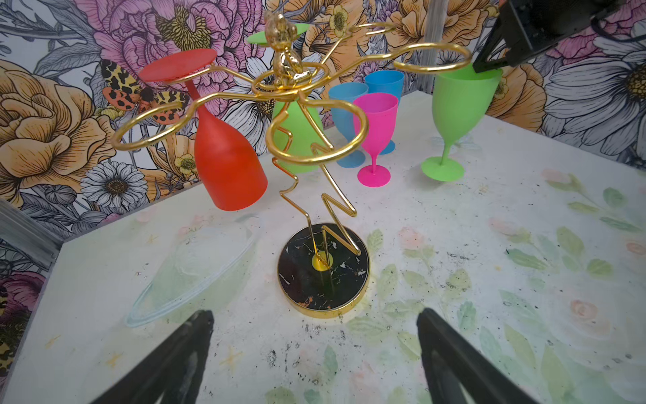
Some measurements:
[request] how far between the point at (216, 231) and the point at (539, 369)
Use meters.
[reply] about 0.536 m
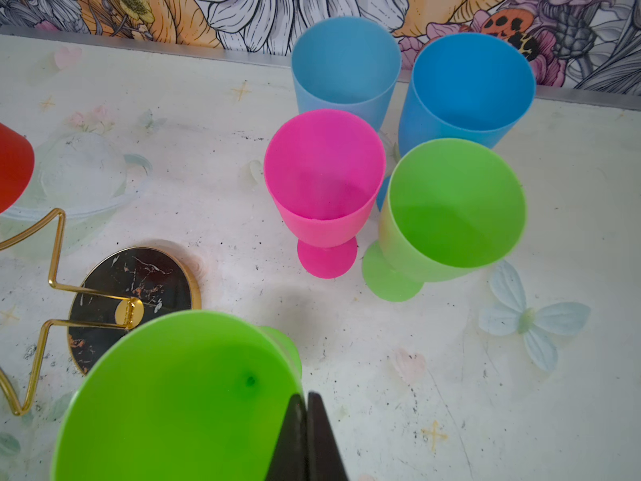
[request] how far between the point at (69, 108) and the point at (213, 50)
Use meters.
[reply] about 0.249 m
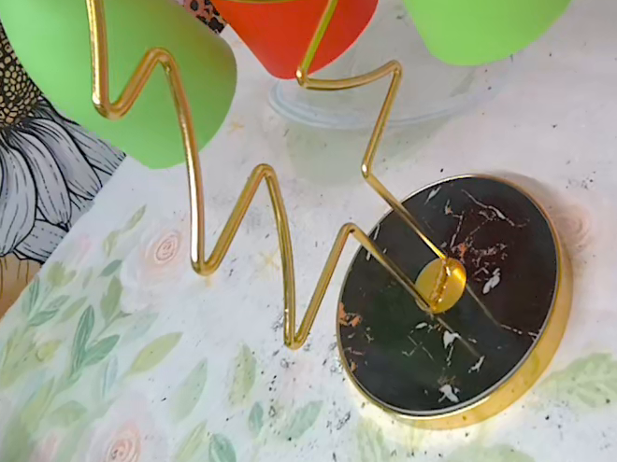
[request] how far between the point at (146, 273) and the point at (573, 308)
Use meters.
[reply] about 0.409 m
